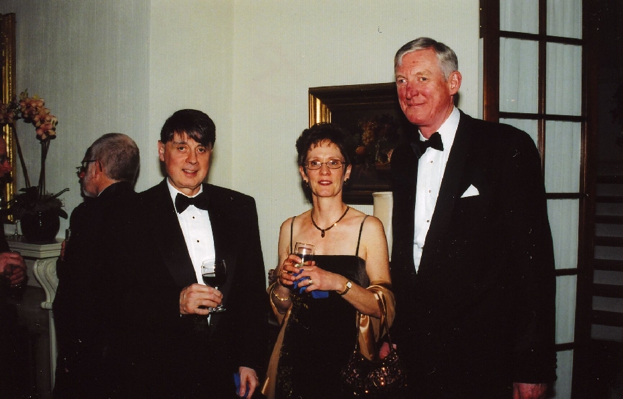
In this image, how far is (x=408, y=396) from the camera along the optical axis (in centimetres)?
183

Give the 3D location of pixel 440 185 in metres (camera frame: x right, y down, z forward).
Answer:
(0.53, -0.06, 1.84)

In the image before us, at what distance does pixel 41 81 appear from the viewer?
357 cm

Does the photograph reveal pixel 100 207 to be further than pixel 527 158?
Yes

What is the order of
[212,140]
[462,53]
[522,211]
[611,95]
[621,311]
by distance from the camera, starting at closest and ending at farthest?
[522,211] < [212,140] < [462,53] < [621,311] < [611,95]

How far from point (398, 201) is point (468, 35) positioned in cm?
169

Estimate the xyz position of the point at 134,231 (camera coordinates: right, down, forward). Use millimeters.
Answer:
(-758, 139, 1895)

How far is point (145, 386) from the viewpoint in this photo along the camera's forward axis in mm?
1811

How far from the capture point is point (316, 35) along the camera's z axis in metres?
3.49

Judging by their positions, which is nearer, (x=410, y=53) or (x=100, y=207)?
(x=410, y=53)

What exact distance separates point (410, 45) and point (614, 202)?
18.7 ft

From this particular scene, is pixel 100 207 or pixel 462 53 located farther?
pixel 462 53

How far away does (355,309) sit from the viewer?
2.00m

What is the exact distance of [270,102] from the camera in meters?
3.67

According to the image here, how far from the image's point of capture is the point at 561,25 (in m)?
3.23

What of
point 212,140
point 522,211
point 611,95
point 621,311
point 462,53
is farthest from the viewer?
point 611,95

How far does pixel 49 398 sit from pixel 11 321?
1.40 meters

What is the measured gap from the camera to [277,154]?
12.0 feet

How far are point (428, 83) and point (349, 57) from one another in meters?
1.69

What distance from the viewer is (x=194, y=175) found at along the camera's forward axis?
1963 mm

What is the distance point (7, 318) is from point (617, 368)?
16.7 feet

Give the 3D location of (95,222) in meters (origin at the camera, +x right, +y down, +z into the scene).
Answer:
(-1.03, 0.11, 2.12)

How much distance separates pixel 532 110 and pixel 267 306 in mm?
2407
